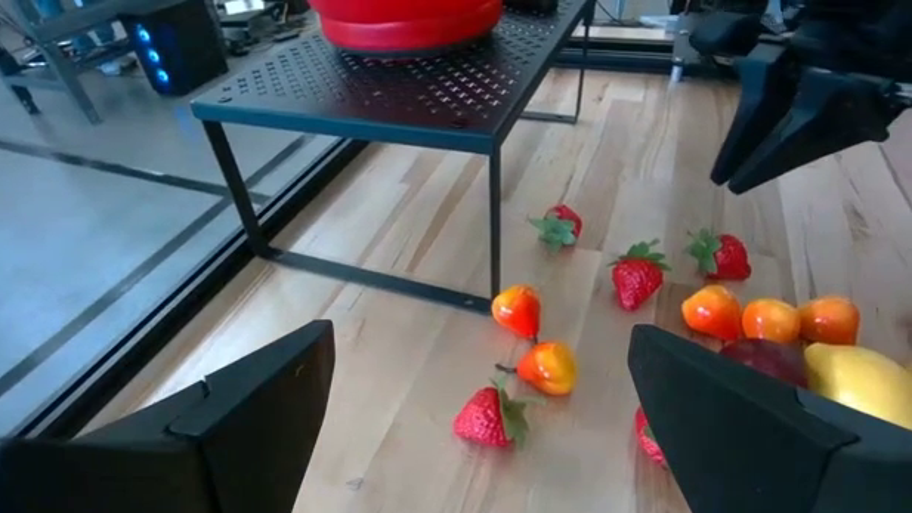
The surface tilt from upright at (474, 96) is 89 deg.
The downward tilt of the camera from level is 41 deg.
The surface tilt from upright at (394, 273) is 90 deg.
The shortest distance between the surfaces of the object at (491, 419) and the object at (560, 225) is 5.6in.
